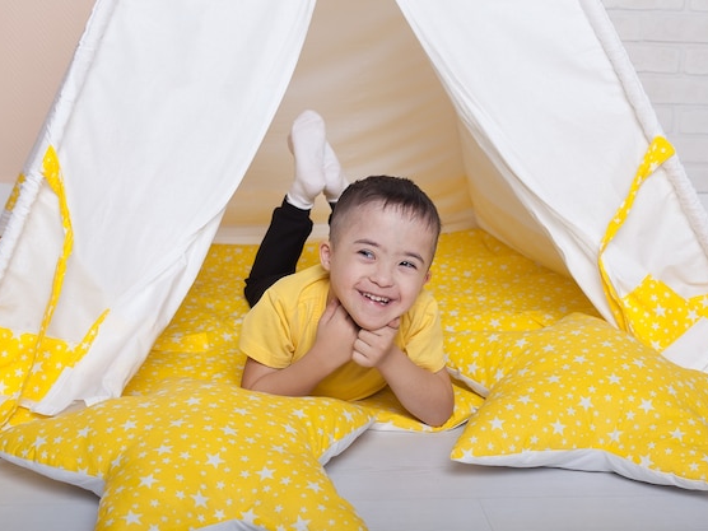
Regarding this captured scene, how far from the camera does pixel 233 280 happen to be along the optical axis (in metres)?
2.33

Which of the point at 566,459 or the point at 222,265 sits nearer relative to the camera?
the point at 566,459

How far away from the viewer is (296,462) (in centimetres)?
131

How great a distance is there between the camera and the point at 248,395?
146cm

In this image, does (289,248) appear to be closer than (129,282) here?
No

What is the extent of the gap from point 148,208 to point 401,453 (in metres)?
0.57

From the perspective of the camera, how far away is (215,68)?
1.65 meters

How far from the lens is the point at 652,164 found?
177 cm

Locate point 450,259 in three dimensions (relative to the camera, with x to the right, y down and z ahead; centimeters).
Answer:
(23, -2, 244)

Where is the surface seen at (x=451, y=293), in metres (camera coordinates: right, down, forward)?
(0.21, 0.06, 2.21)

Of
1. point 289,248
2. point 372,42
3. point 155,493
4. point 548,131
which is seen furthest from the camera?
point 372,42

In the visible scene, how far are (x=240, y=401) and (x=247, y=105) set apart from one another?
0.51m

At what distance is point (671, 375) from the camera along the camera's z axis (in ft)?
5.20

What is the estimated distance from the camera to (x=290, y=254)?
209 centimetres

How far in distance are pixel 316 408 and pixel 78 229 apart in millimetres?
478

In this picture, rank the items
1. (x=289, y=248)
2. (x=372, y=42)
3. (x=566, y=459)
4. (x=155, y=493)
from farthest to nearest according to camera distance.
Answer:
(x=372, y=42) > (x=289, y=248) > (x=566, y=459) > (x=155, y=493)

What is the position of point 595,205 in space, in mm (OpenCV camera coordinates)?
(430, -107, 1789)

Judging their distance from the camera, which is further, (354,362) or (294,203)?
(294,203)

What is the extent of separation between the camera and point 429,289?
2230 mm

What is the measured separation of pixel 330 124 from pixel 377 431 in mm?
1141

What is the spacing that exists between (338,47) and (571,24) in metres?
0.85

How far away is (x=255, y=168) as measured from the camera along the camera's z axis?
2.60m

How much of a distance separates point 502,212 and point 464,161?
25 centimetres
